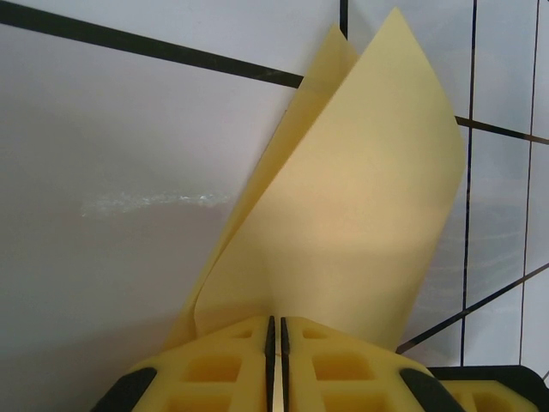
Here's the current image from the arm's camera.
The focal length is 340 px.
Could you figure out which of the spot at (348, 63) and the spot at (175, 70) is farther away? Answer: spot at (348, 63)
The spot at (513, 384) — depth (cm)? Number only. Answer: 10.9
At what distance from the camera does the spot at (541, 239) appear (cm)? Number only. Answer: 26.5
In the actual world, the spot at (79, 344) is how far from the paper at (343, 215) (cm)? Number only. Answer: 8.2
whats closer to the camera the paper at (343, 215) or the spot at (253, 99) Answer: spot at (253, 99)
